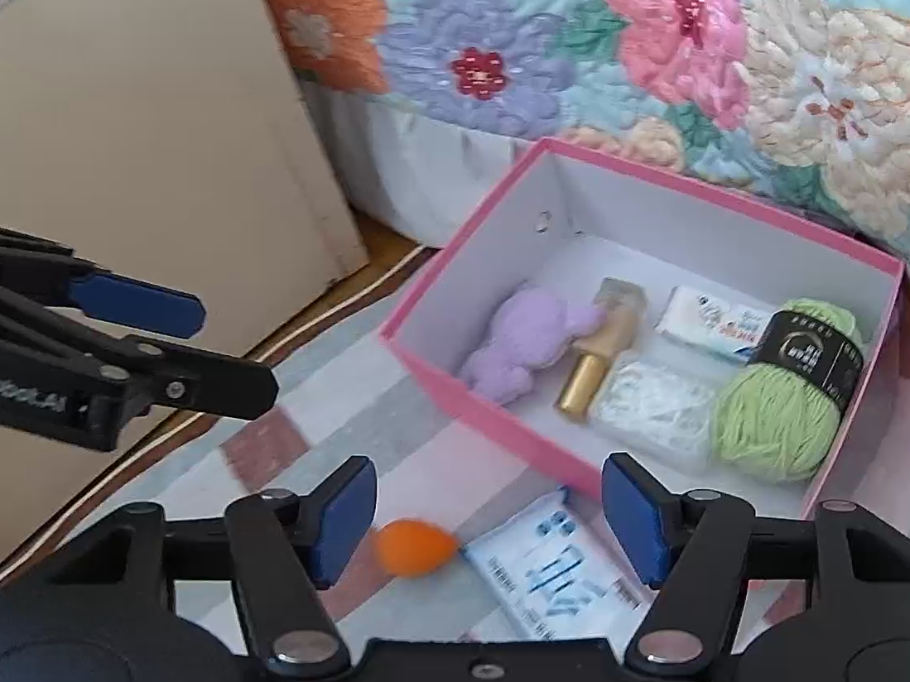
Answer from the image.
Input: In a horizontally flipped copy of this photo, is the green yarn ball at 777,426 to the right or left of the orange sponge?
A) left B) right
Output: A)
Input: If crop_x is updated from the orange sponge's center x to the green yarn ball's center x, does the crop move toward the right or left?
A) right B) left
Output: A)
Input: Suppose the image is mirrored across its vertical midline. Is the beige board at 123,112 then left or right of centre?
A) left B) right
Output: B)
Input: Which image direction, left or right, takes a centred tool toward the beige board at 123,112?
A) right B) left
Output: B)
